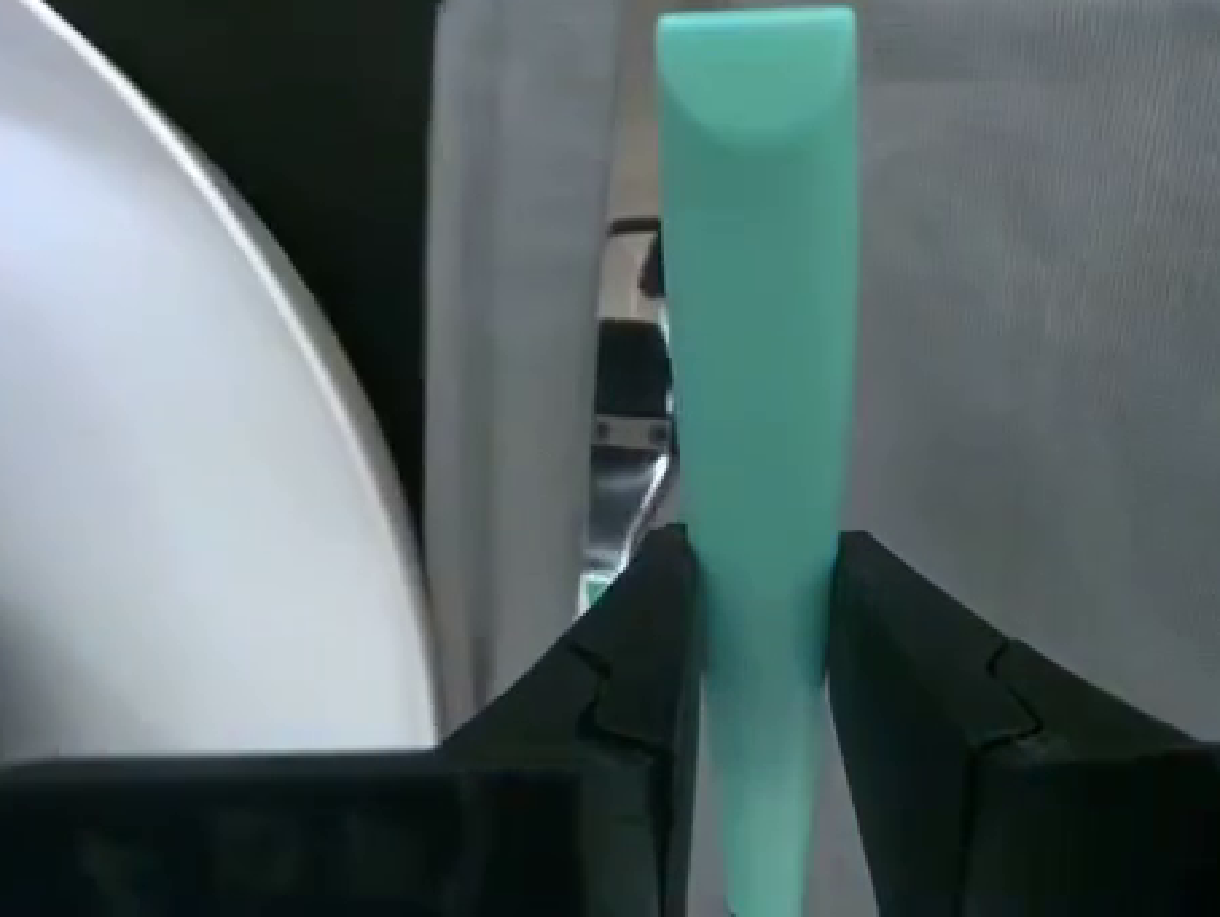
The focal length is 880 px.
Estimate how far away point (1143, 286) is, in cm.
11.9
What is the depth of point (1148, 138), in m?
0.116
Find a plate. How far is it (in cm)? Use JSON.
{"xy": [111, 434], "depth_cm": 15.6}
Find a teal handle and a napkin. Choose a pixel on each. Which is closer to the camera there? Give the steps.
Teal handle: at (756, 353), depth ~ 8.6 cm
Napkin: at (1105, 326), depth ~ 12.1 cm
Compare the depths: 8.6 < 12.1
Closer: teal handle
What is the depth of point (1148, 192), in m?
0.117
